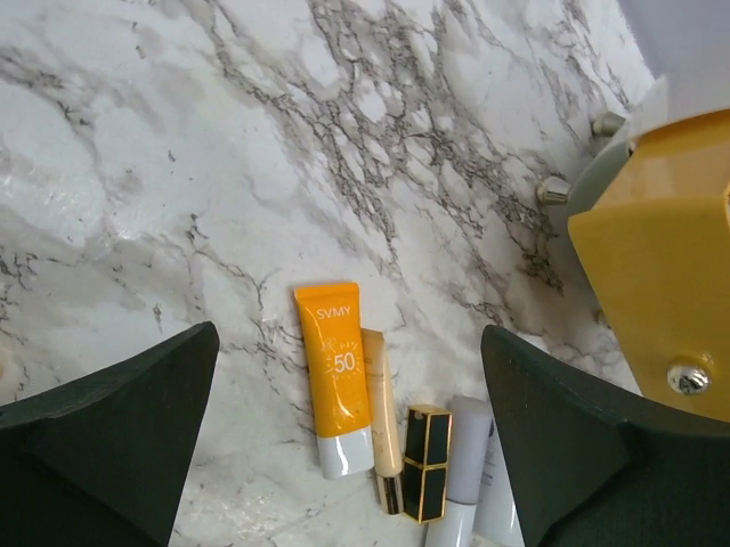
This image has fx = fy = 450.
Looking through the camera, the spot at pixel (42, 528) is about 7.2 cm away.
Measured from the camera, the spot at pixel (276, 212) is 26.8 cm away.
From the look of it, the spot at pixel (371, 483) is 30.2 cm from the camera.
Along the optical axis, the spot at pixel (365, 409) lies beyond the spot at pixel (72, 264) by 6.7 cm.
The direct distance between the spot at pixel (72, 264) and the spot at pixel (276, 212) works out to 10.8 cm.
